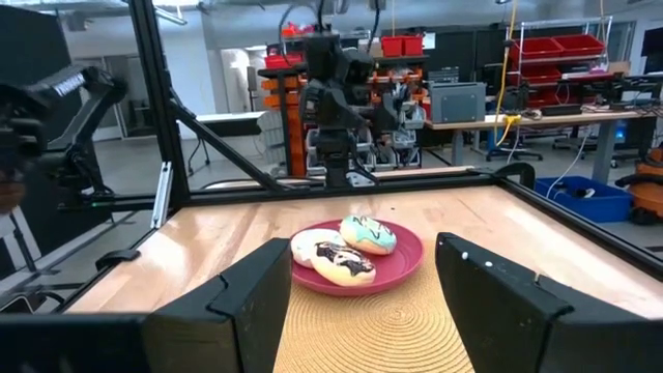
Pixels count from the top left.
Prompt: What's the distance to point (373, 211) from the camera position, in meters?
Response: I'd estimate 0.637 m.

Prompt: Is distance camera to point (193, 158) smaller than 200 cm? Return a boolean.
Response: False

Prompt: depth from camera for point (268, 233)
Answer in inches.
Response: Estimated at 22.7 in.

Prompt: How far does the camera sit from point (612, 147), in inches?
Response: The depth is 96.5 in.

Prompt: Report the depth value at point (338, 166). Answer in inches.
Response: The camera is 28.9 in from point (338, 166).

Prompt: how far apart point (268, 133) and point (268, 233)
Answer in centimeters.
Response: It comes to 204.8 cm.

